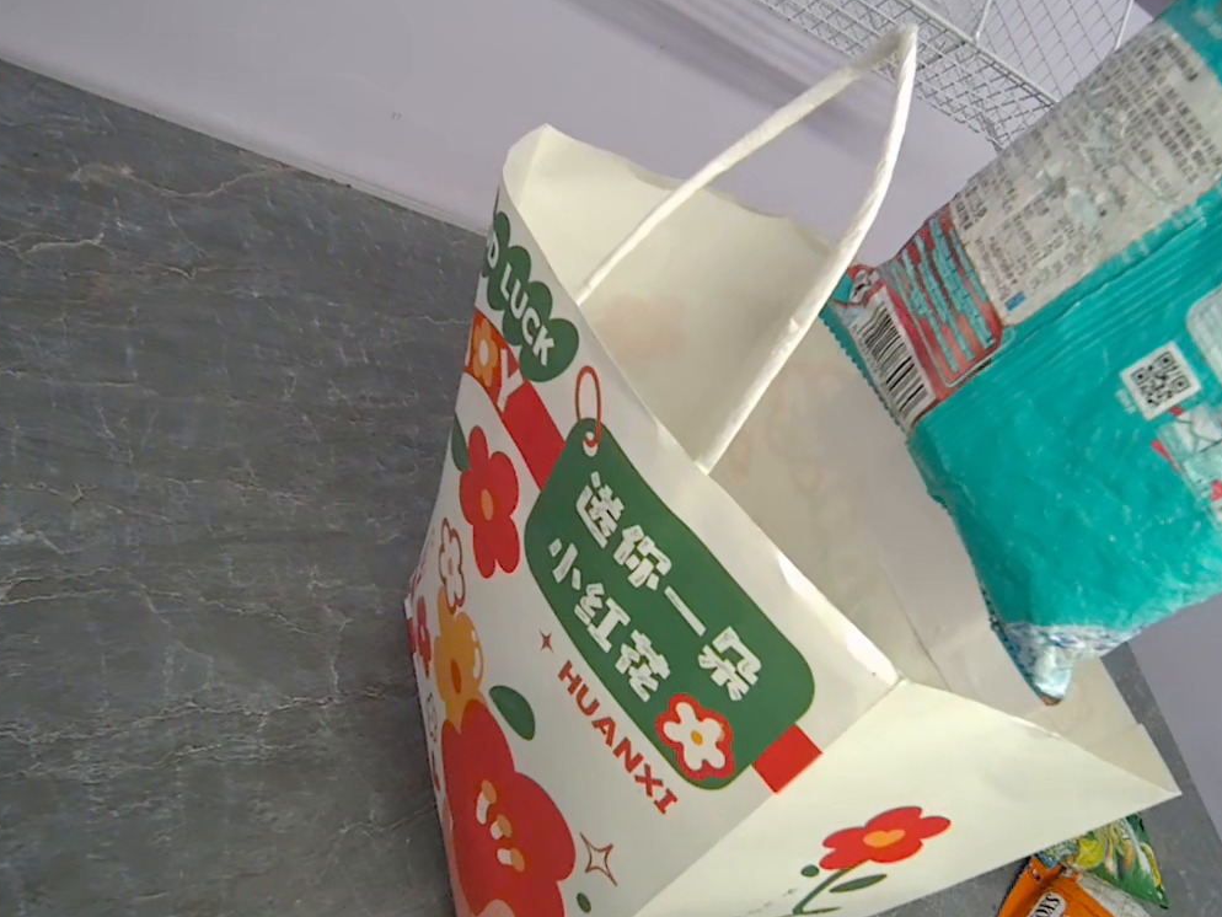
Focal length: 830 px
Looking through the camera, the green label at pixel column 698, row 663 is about 0.219 m away.
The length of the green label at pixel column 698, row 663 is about 0.092 m.
